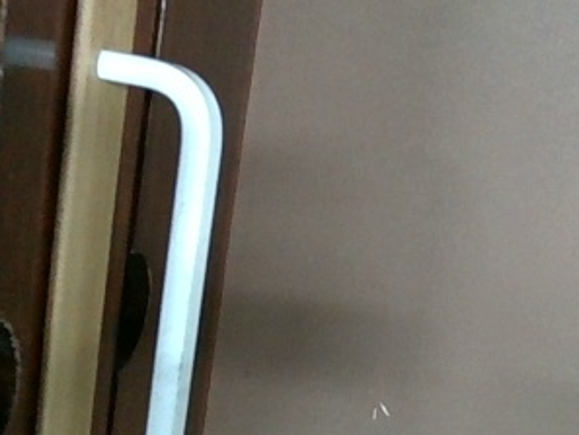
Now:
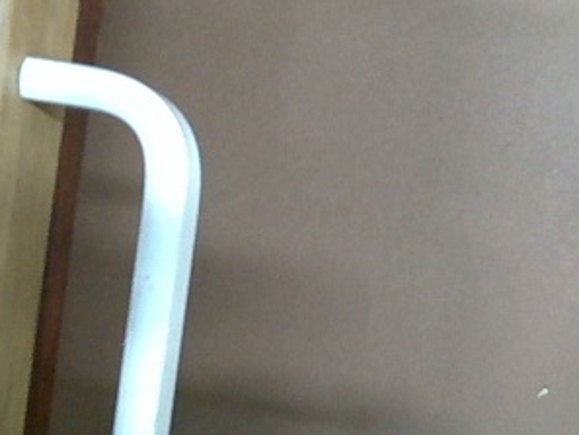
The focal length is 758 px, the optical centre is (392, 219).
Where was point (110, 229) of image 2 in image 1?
[300, 166]
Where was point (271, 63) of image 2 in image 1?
[438, 29]
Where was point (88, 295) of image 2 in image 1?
[283, 220]
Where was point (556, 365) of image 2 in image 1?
out of view
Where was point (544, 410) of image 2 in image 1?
out of view
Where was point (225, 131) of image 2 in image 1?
[397, 87]
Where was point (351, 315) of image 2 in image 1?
[499, 241]
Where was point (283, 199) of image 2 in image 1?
[445, 145]
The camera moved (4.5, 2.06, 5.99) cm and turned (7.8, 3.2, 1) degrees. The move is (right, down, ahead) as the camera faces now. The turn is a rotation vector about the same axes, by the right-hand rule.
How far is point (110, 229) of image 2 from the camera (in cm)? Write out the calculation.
Same point in image 1: (300, 166)
Lens distortion: small
With the camera's turn undone = (300, 166) rotated by (-7.8, -3.2, -1) degrees = (257, 271)
Parallax in x = 257 - 110 = 147 px
Pixels from centre = 257 - 392 = -135 px
Depth = (focal length * move right - pixels from centre * move ahead) / parallax = (758 * 4.5 - (-135) * 5.99) / 147 = (3411 - (-808.65)) / 147 = 4219.65 / 147 = 28.7 cm
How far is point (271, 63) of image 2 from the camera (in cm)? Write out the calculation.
Same point in image 1: (438, 29)
Lens distortion: small
With the camera's turn undone = (438, 29) rotated by (-7.8, -3.2, -1) degrees = (393, 136)
Parallax in x = 393 - 271 = 122 px
Pixels from centre = 393 - 392 = 1 px
Depth = (focal length * move right - pixels from centre * move ahead) / parallax = (758 * 4.5 - 1 * 5.99) / 122 = (3411 - 5.99) / 122 = 3405.01 / 122 = 27.9 cm
